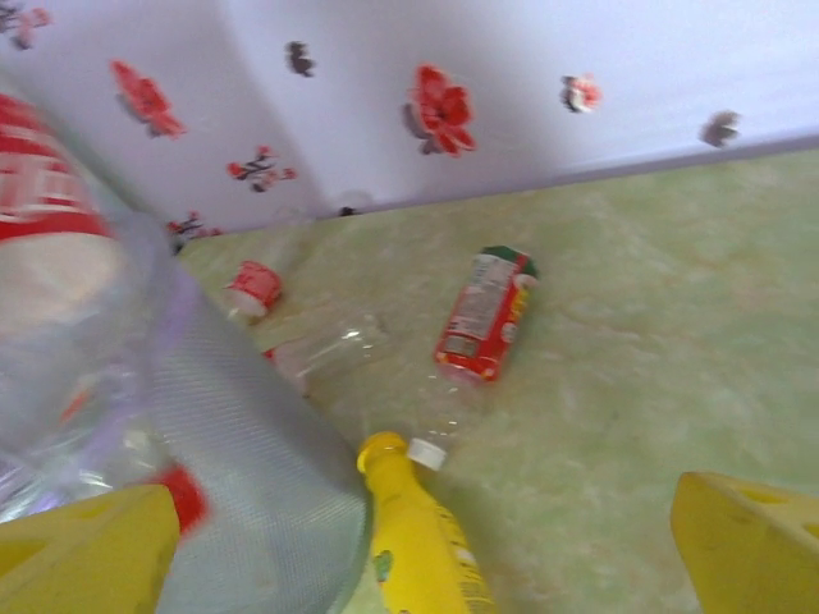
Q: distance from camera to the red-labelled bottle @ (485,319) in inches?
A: 17.1 inches
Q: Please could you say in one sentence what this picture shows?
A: It shows a gripper's view of plastic bottles scattered on a greenish surface next to a mesh container, in front of a floral backdrop.
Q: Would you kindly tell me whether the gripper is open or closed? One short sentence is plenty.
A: The gripper is open.
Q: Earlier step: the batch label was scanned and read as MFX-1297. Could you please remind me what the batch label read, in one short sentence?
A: The batch label read MFX-1297.
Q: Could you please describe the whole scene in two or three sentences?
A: Several plastic bottles, some clear with red labels and one yellow, lie on a pale green, marbled surface beside a light grey mesh container that holds more plastic items. Behind them is a white backdrop printed with red and dark flowers. Two yellow gripper fingers show at the lower left and right edges.
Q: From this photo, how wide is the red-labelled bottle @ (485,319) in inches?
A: 2.4 inches
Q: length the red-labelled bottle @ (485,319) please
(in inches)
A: 8.1 inches
